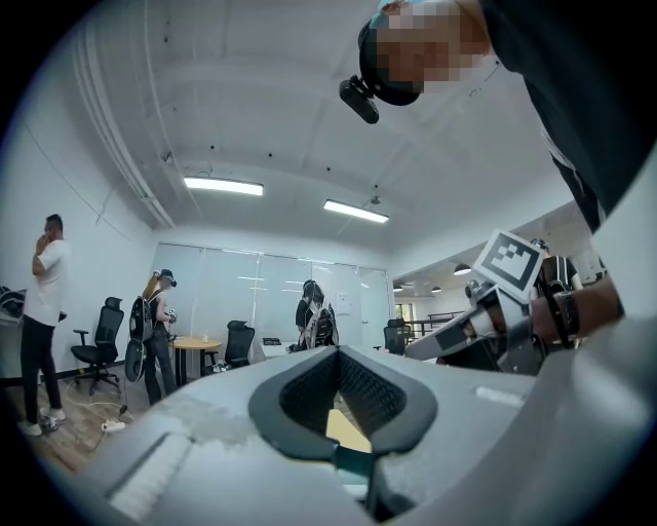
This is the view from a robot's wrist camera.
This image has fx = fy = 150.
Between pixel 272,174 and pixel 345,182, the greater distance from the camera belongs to pixel 345,182.
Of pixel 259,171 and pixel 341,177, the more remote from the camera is pixel 341,177.
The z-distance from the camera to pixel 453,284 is 4.82m.
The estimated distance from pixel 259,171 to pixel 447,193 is 3.46m.
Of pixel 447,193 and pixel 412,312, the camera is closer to pixel 447,193.
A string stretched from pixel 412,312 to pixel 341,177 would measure 5.08m.
